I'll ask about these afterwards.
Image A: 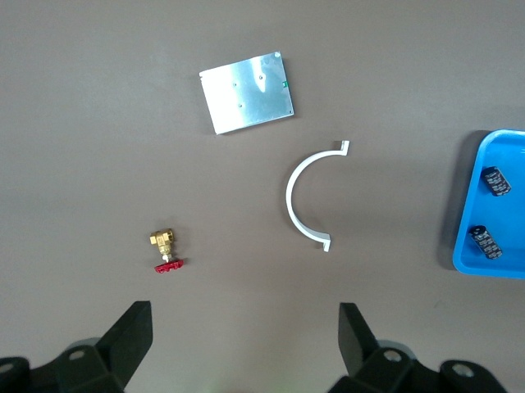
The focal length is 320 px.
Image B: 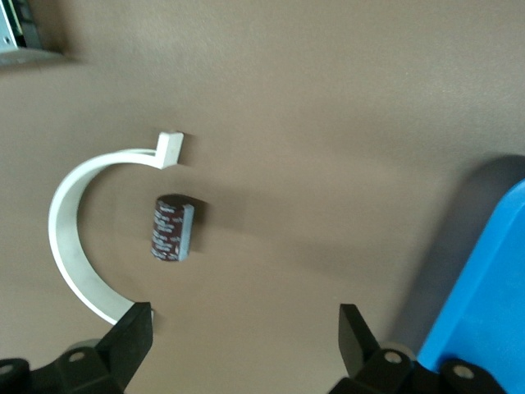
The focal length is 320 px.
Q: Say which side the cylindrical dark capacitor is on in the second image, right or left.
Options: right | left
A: left
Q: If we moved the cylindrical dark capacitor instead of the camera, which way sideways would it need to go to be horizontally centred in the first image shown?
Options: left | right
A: left
